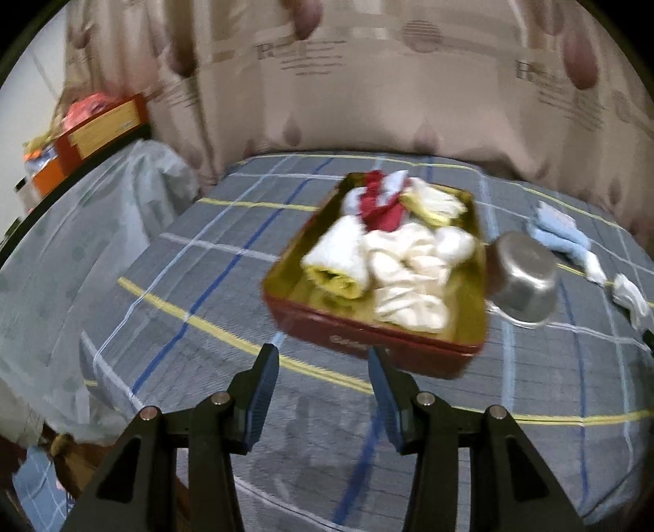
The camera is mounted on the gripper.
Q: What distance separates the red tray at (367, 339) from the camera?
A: 0.175 meters
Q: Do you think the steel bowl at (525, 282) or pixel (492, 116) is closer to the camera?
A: The steel bowl at (525, 282)
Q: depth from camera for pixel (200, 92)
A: 0.396 meters
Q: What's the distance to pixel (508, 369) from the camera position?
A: 0.166 meters
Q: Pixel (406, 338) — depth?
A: 0.158 meters
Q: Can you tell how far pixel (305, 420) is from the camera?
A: 0.165 meters
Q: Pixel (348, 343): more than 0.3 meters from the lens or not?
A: No
